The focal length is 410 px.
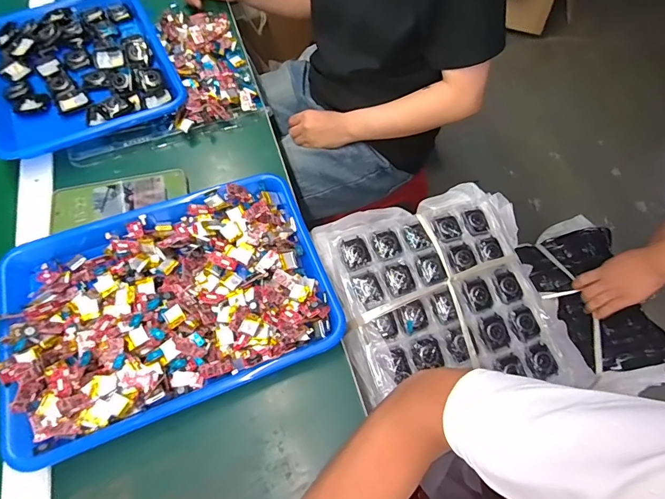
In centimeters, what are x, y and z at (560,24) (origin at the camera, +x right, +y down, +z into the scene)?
(98.5, -97.2, 168.6)

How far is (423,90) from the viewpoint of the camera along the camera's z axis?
2.230ft

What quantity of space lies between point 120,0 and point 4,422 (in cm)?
64.8

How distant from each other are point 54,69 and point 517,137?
4.746ft

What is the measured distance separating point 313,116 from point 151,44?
270 millimetres

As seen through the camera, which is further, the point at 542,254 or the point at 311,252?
the point at 542,254

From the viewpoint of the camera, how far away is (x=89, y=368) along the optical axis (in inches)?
16.33

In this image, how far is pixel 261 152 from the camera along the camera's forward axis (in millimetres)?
607

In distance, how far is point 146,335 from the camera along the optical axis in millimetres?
439

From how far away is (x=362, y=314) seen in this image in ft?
1.778

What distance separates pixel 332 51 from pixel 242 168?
299 mm

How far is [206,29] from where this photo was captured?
2.253ft

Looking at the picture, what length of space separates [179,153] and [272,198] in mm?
165

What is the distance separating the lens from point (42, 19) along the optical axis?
69.1cm

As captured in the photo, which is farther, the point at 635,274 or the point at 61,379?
the point at 635,274

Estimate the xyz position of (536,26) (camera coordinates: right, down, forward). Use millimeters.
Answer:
(860, -940, 1655)

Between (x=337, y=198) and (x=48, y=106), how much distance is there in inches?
18.08

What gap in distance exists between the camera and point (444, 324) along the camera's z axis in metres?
0.538

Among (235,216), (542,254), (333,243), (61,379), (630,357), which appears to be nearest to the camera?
(61,379)

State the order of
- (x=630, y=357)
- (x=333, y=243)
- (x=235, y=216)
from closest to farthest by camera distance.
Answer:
(x=235, y=216) → (x=333, y=243) → (x=630, y=357)

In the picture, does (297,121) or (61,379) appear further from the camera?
(297,121)

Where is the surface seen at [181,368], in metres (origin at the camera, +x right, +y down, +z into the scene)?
(-0.154, 0.122, 0.435)

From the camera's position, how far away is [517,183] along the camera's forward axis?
4.565ft
